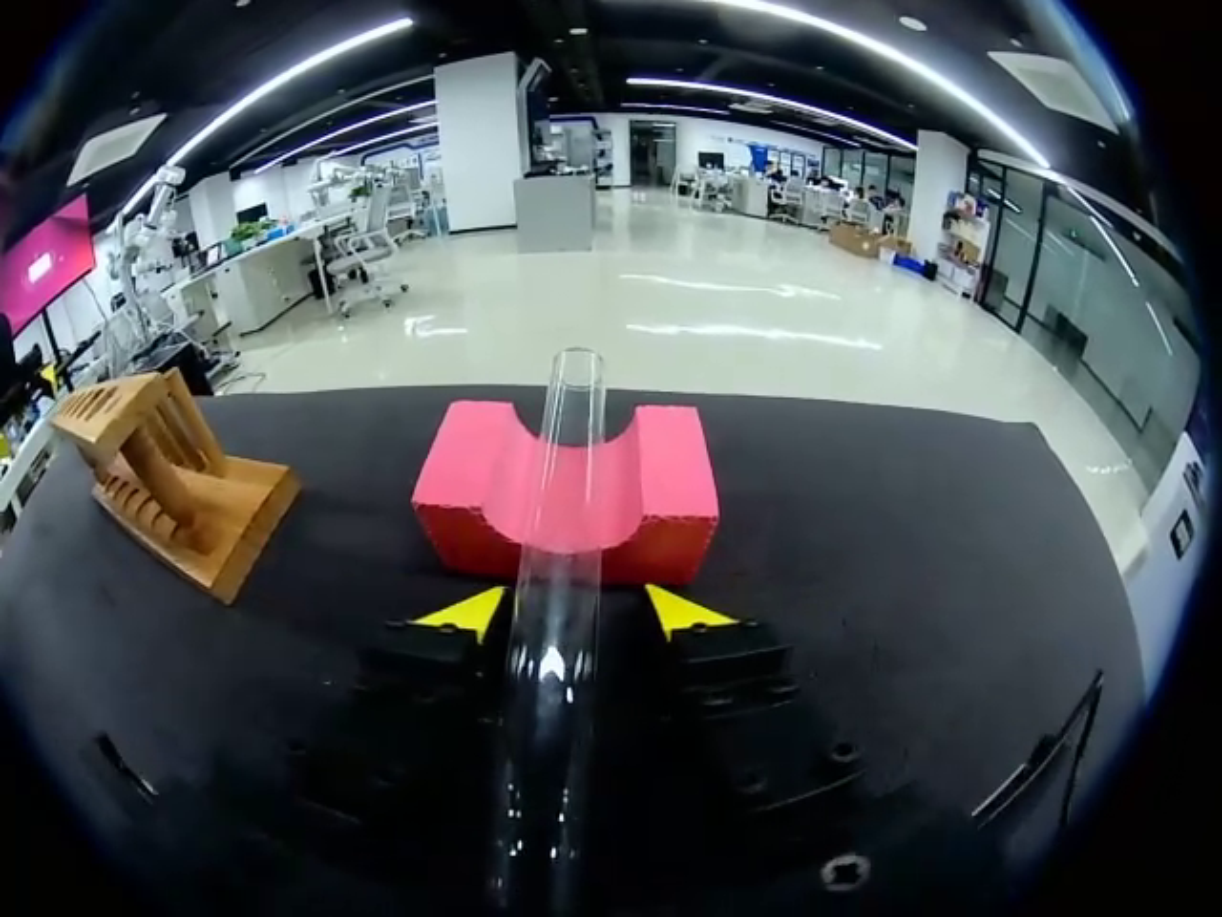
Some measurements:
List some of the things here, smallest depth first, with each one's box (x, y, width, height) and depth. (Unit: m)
red foam block: [412, 401, 306, 184], 0.098 m
white office chair: [327, 185, 82, 132], 2.501 m
white desk: [514, 174, 82, 80], 3.142 m
cardboard box: [829, 224, 55, 34], 4.058 m
white office chair: [846, 199, 25, 26], 4.257 m
white desk: [800, 187, 25, 42], 4.752 m
white office chair: [769, 180, 33, 44], 4.868 m
white desk: [731, 176, 38, 42], 4.930 m
white office chair: [691, 170, 38, 42], 5.075 m

